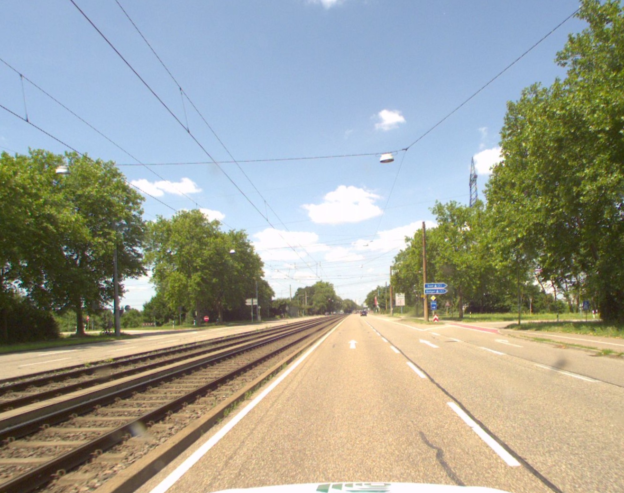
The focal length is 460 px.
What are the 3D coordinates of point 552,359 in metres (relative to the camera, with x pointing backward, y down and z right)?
(-12.88, 3.31, 7.22)

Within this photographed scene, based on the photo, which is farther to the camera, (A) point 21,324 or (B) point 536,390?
(A) point 21,324

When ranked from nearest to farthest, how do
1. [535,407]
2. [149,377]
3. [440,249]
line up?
[535,407], [149,377], [440,249]

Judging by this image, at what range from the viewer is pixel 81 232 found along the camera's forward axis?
4075 centimetres

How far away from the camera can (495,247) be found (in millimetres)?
29740

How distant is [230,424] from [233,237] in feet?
248

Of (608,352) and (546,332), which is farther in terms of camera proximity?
(546,332)

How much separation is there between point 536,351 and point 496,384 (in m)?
8.15

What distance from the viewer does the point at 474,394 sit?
7.87 metres

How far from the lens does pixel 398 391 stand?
26.6ft

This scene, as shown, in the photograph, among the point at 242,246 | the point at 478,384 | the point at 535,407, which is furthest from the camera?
the point at 242,246

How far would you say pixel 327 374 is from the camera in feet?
35.4

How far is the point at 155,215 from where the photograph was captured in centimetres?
6760

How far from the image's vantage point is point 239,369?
38.3 feet

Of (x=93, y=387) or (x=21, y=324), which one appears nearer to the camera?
(x=93, y=387)

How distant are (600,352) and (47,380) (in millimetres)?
16326

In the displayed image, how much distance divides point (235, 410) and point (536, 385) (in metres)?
5.91

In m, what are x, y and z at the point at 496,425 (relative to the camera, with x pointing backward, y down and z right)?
(-5.62, 2.31, 2.43)

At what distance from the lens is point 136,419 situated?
7037 millimetres

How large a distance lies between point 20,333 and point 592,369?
44.6m

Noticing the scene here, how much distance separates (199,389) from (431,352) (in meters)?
9.53

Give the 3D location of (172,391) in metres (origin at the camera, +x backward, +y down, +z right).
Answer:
(-9.50, 3.00, -2.87)

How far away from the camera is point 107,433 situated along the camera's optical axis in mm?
6161
